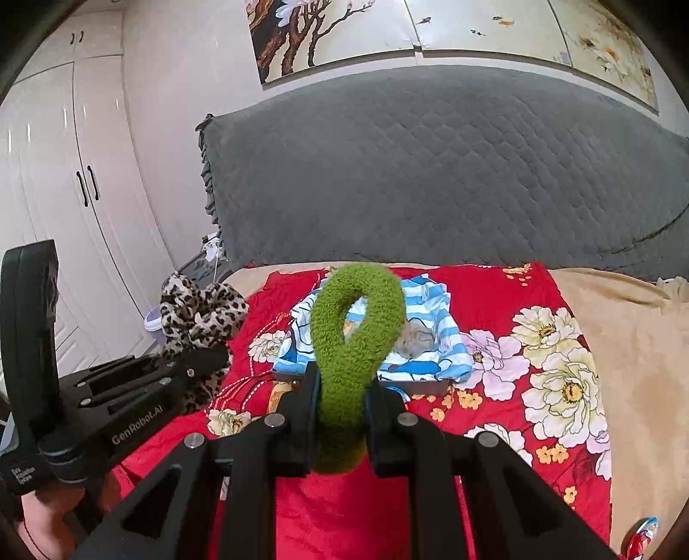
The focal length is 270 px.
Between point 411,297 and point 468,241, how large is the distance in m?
0.298

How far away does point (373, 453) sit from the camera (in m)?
0.066

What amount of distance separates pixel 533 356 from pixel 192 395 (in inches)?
18.91

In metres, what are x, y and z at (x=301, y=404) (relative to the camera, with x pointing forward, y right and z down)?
(0.084, -0.014, 0.035)

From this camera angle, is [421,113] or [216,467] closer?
[216,467]

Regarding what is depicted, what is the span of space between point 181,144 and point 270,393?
1393 millimetres

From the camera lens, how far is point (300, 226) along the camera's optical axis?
32.45 inches

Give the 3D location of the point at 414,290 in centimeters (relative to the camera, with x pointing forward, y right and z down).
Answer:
(54.9, 15.0, -2.3)

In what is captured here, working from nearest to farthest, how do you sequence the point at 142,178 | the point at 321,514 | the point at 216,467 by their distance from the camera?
1. the point at 216,467
2. the point at 321,514
3. the point at 142,178

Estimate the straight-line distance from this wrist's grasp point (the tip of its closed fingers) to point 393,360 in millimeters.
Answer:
346

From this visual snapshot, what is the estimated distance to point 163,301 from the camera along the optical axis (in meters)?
0.156

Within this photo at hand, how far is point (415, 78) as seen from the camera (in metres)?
0.518

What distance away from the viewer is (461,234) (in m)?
0.684

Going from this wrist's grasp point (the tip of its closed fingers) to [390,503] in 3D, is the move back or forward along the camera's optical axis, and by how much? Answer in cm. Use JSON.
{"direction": "forward", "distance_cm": 12.4}

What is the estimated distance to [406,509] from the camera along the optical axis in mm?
240

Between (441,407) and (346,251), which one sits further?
(346,251)

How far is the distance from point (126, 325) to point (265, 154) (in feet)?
4.152

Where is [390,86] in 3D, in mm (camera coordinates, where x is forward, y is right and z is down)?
(547, 131, -594)

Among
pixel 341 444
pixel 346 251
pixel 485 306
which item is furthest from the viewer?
pixel 346 251

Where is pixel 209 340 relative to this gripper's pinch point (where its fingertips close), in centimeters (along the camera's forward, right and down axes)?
(3.4, -9.3, -0.9)

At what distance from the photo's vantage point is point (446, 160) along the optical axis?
23.74 inches

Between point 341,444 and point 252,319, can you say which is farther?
point 252,319

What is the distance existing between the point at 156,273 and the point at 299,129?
1.308 meters

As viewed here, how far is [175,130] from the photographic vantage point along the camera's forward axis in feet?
3.270

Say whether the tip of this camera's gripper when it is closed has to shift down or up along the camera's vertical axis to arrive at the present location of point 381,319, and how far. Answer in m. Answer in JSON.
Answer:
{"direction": "up", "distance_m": 0.029}

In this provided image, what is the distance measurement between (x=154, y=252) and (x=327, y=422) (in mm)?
1768

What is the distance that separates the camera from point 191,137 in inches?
39.60
